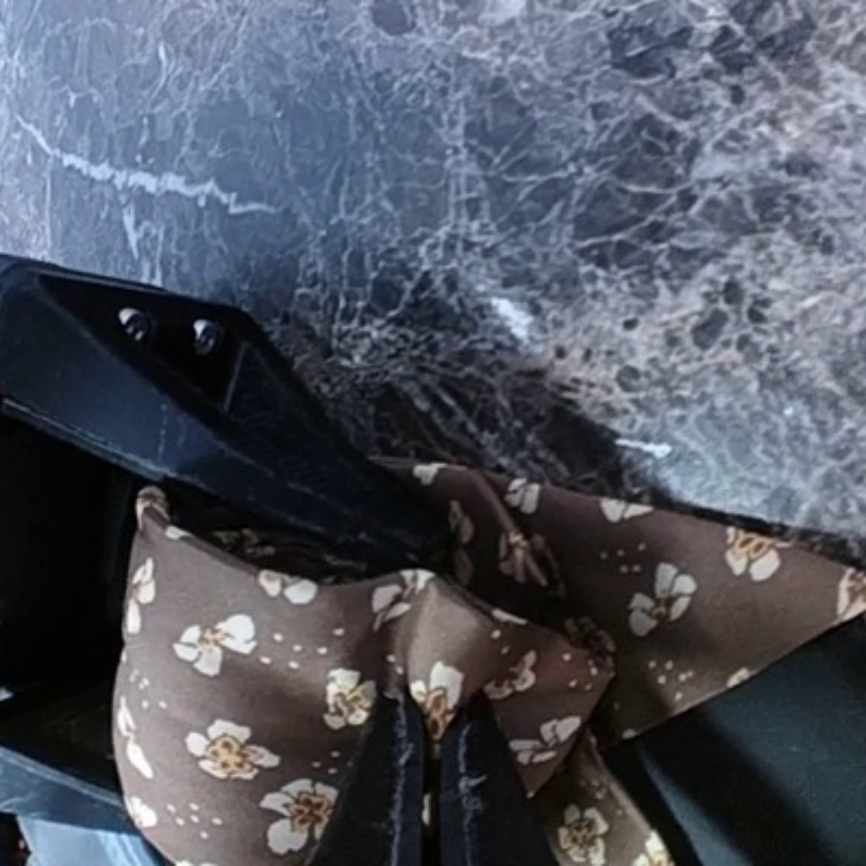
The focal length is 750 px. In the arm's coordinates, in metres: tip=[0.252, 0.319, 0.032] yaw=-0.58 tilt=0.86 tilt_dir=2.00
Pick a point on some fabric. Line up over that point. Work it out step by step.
Fabric: pixel (601, 616)
Going straight down, the gripper lands at: (540, 664)
Gap right in the image ≈ 0.015 m
Gap up in the image ≈ 0.014 m
Image right, in the arm's axes = (cos(yaw), sin(yaw)) = (cos(-0.58), sin(-0.58)) = (0.836, -0.548)
Image up, in the arm's axes = (-sin(yaw), cos(yaw)) = (0.548, 0.836)
Move = gap right * image right + gap up * image up = 0.015 * (0.836, -0.548) + 0.014 * (0.548, 0.836) = (0.020, 0.003) m
Target = tip + move = (0.252, 0.319) + (0.020, 0.003) = (0.272, 0.322) m
Distance to move = sqrt(0.020^2 + 0.003^2) = 0.02022 m
Lined up to begin with (within 0.02 m)? 0.02022 >= 0.02, so no
